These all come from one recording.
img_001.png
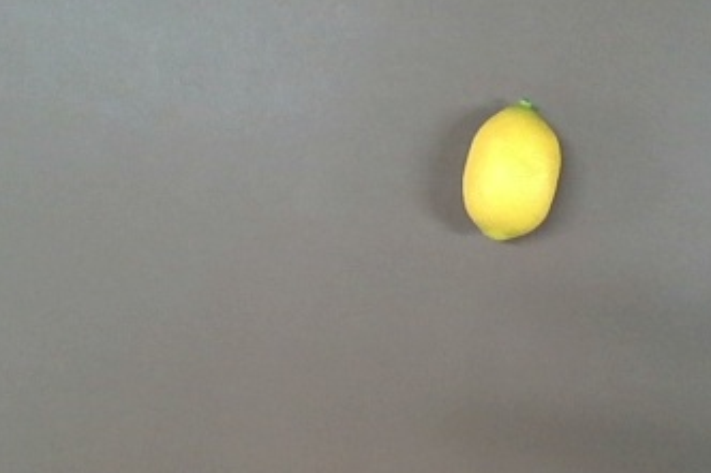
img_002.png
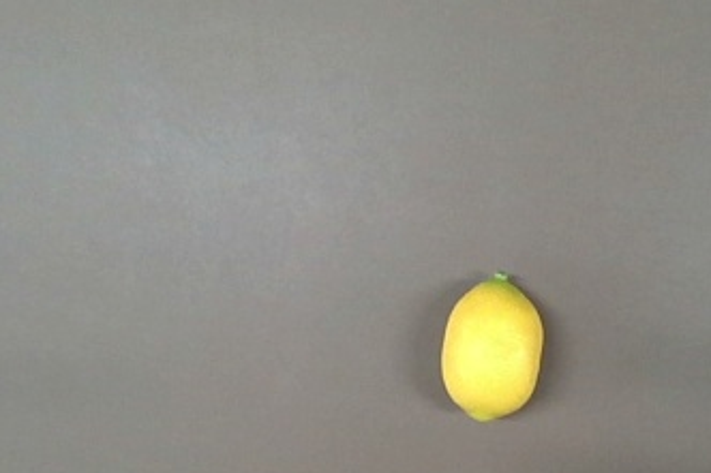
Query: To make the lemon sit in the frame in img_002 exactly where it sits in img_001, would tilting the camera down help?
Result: Yes
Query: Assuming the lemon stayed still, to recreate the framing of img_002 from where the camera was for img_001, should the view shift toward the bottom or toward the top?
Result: Toward the top
